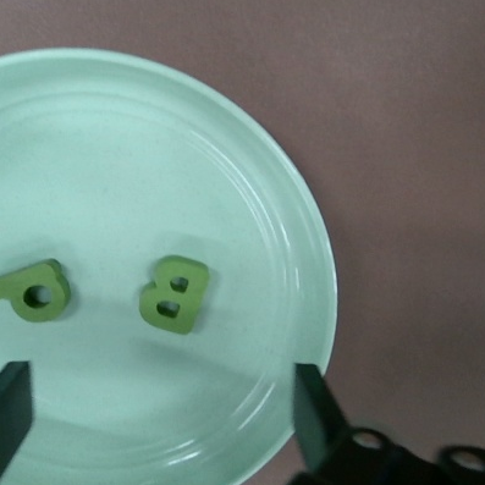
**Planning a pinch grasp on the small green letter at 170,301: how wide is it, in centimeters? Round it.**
It measures about 2 centimeters.

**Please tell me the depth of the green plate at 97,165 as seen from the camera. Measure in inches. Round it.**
Approximately 8 inches.

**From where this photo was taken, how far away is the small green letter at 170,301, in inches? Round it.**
It's roughly 8 inches from the lens.

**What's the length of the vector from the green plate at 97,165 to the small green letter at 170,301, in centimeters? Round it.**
Straight line: 6 centimeters.

